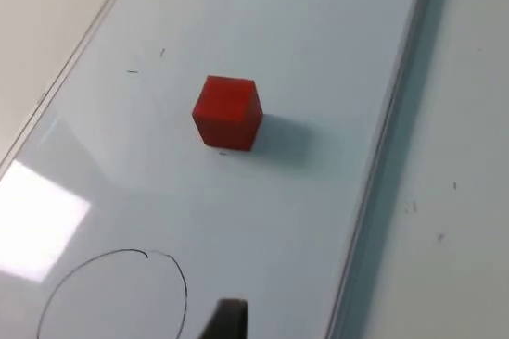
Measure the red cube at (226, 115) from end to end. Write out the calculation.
True size ~ 7.0 cm
Endpoints: (223, 149), (231, 78)
Size in pixels = sqrt((231 - 223)**2 + (149 - 78)**2) = 71 px
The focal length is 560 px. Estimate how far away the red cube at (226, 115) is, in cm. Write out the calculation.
Distance from the camera = focal length * true size / size in pixels = 560 * 7.0 / 71 = 55.2 cm
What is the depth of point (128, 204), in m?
0.546
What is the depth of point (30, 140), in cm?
61.6
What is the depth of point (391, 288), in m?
0.462
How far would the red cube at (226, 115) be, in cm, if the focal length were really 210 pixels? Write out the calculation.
Distance from the camera = focal length * true size / size in pixels = 210 * 7.0 / 71 = 20.7 cm
